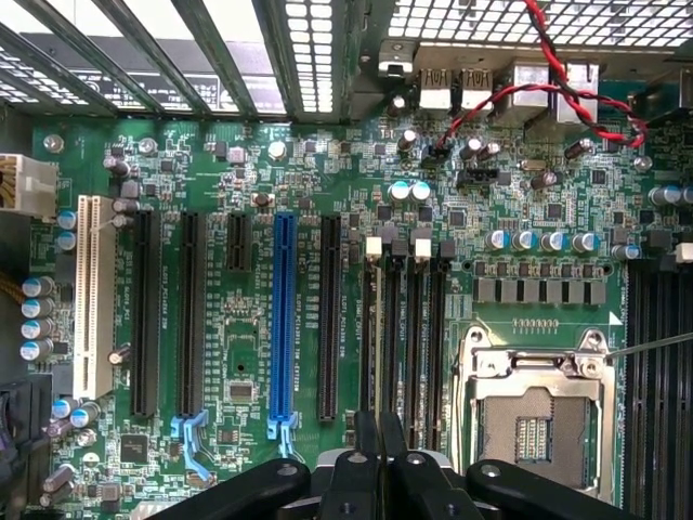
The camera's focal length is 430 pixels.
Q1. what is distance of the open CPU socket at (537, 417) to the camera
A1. 19.5 cm.

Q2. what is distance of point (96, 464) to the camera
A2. 19.1 cm.

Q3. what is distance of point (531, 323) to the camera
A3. 19.7 cm.

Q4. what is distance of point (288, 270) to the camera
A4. 18.7 cm.

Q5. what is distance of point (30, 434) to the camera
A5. 17.8 cm.

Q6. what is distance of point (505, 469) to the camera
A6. 10.6 cm.

